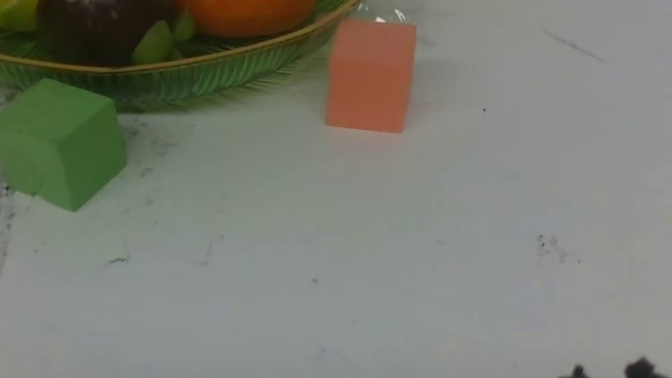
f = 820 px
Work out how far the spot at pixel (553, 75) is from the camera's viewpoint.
About 40.5 cm.
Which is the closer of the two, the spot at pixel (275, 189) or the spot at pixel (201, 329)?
The spot at pixel (201, 329), by the look of it.
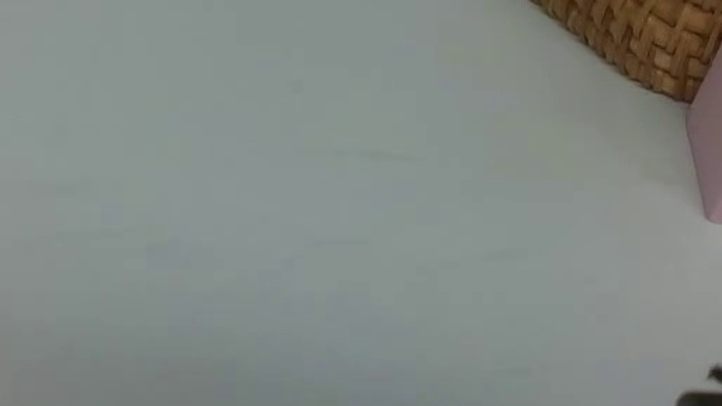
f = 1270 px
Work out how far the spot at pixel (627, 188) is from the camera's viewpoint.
About 30.4 cm.
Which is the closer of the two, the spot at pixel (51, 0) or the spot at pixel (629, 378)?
The spot at pixel (629, 378), by the look of it.
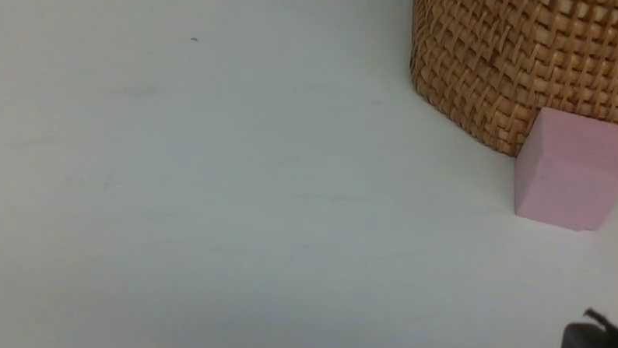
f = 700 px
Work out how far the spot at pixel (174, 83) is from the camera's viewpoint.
About 33.7 cm.
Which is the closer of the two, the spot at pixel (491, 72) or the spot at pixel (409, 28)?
The spot at pixel (491, 72), by the look of it.
